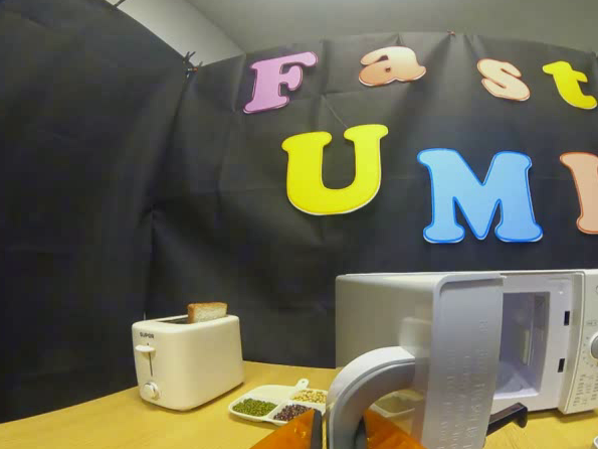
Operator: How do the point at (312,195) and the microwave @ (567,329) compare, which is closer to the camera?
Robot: The microwave @ (567,329).
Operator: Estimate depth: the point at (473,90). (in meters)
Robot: 0.885 m.
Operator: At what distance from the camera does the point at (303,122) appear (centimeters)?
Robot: 101.6 cm.
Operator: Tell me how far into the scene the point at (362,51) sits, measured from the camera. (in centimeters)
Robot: 107.4 cm.
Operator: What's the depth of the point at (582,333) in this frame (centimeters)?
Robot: 27.1 cm.
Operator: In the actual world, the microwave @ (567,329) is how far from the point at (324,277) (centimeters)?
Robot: 60.6 cm.
